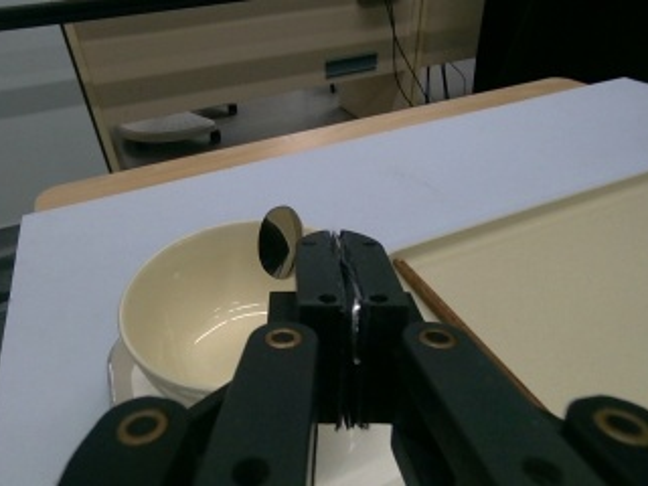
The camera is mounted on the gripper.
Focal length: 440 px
Input: Out of the spot at (389, 128) and the bowl at pixel (195, 304), which one is the farther away?
Output: The spot at (389, 128)
Input: Out of the spot at (377, 171) and the spot at (644, 379), which one is the farther away?
Output: The spot at (377, 171)
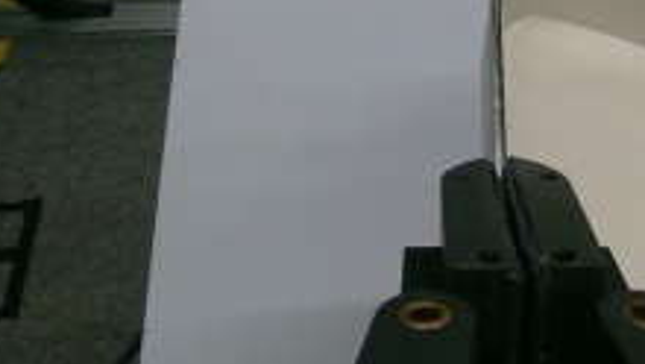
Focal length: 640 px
Input: Out of the spot at (356, 280) and the spot at (16, 124), which one is the farther away?
Output: The spot at (16, 124)
Input: Out of the spot at (159, 362) and the spot at (265, 60), which one is the farther away?
Output: The spot at (265, 60)
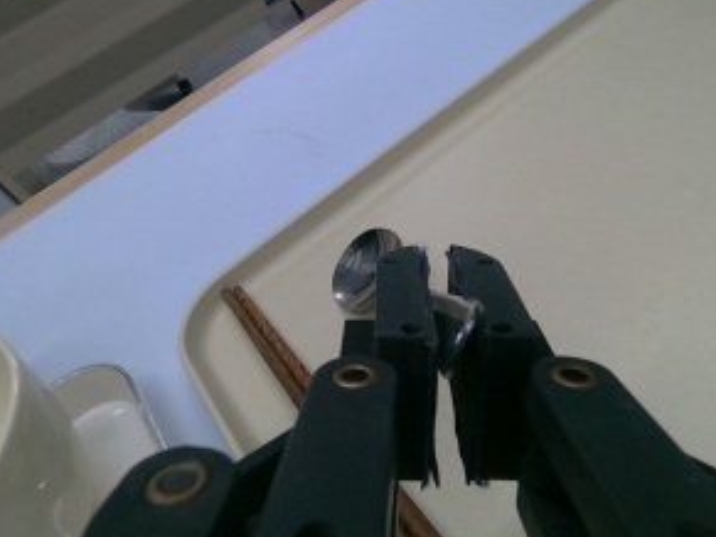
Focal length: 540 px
Input: Out of the spot at (75, 286) and the plate at pixel (109, 419), which one is the farther away?
Output: The spot at (75, 286)
Input: Out of the spot at (114, 358) and the spot at (613, 232), which one is the farther away?
Output: The spot at (114, 358)
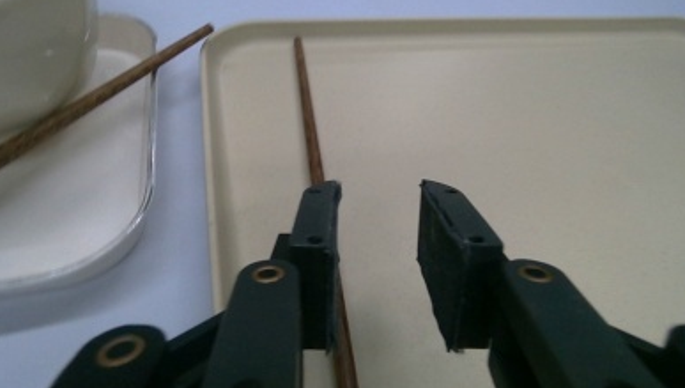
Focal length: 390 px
Input: Out of the saucer at pixel (71, 236) and the tray at pixel (584, 139), which one is the farther away?
Output: The tray
Input: Out of the spot at (666, 112) and the spot at (22, 362), which one is the farther away?
Output: The spot at (666, 112)
